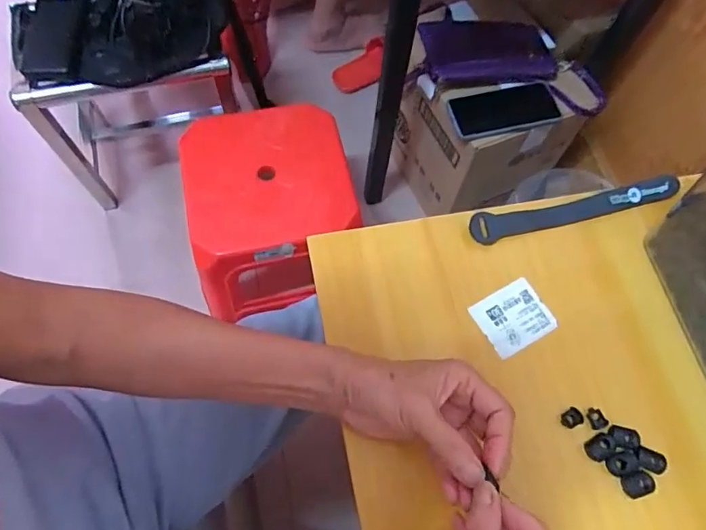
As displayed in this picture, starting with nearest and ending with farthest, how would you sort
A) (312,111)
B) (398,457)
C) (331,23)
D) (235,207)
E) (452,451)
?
(452,451) < (398,457) < (235,207) < (312,111) < (331,23)

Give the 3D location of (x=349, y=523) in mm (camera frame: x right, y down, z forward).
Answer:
(-6, 437, 811)

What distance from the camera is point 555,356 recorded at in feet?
1.249

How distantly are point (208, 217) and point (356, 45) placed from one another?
71.6cm

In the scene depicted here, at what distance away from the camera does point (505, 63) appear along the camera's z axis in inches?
30.36

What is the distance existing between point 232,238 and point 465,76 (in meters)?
0.442

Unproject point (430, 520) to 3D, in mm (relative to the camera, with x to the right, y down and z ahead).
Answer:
(54, 176, 331)

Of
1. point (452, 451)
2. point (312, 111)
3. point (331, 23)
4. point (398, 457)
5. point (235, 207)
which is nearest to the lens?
point (452, 451)

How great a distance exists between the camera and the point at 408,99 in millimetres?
873

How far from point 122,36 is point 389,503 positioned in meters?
0.715

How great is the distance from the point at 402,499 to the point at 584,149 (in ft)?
2.691

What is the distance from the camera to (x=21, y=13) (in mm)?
767

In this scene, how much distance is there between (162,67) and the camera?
2.402 feet

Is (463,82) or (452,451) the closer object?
(452,451)

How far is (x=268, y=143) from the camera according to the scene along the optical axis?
0.743 m

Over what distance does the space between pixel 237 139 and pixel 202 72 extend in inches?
4.88

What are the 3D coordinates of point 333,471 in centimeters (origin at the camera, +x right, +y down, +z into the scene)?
(-3.6, 36.7, 85.4)

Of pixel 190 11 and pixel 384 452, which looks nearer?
pixel 384 452

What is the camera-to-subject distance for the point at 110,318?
0.323 meters

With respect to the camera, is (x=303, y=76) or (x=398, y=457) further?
(x=303, y=76)

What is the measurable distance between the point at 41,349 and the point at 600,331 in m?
0.419

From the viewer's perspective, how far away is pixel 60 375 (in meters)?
0.329

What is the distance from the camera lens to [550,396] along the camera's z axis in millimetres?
368
